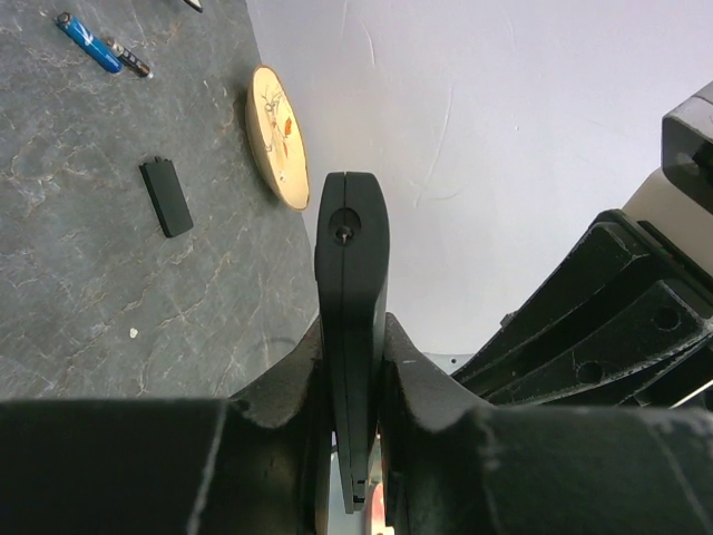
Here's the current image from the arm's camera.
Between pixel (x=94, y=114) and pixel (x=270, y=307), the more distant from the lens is pixel (x=270, y=307).
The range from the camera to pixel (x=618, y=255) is 16 cm.
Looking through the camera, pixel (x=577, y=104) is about 67 cm away.
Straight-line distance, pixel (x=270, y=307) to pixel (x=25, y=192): 31 cm.
